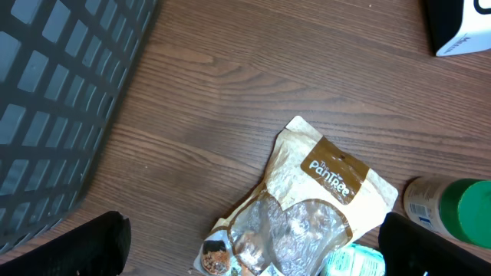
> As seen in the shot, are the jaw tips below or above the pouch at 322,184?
The jaw tips appear below the pouch at 322,184 in the shot.
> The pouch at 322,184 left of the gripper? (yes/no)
no
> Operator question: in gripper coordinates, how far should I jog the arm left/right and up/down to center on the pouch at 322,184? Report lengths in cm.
It's 8.8 centimeters right and 10.0 centimeters down.
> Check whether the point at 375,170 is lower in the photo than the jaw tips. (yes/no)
No.
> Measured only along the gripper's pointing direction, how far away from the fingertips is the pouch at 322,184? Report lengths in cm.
Roughly 16.2 centimeters ahead of the tips.
